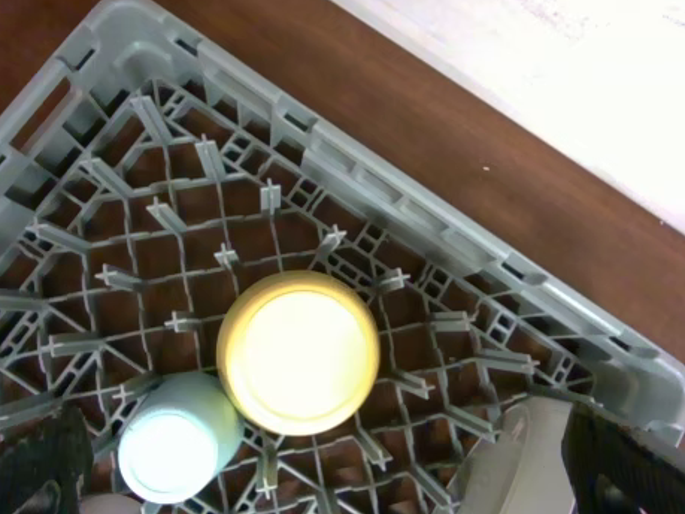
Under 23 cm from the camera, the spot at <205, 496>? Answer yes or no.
No

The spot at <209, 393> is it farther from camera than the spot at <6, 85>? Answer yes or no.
No

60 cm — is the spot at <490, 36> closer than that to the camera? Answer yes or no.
Yes

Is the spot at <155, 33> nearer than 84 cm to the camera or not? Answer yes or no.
Yes

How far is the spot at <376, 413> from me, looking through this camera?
40.0 cm from the camera.

